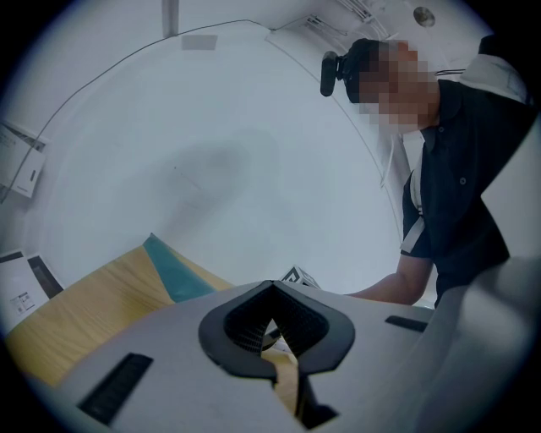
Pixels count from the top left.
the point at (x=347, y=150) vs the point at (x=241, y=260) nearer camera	point at (x=241, y=260)
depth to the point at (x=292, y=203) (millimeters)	608
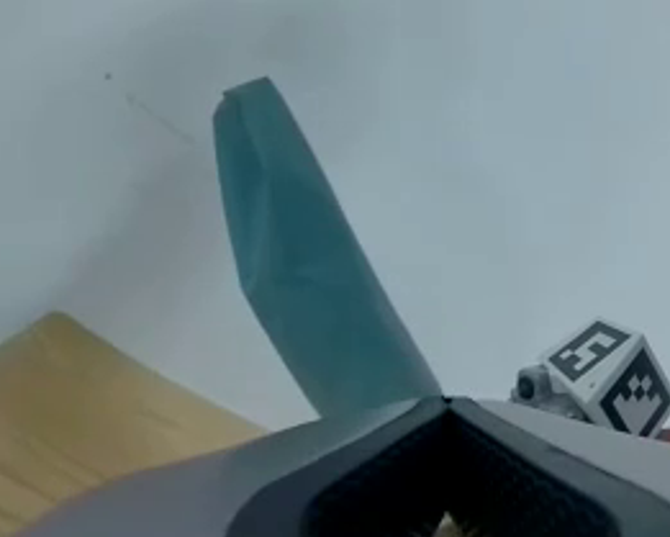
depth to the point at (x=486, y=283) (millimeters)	556
